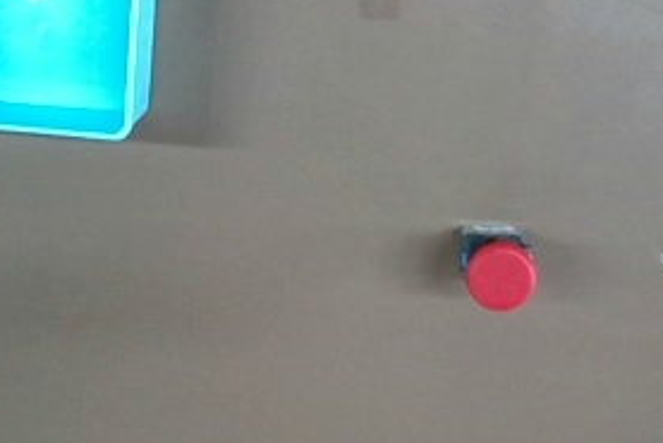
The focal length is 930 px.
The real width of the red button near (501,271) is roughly 0.038 metres.
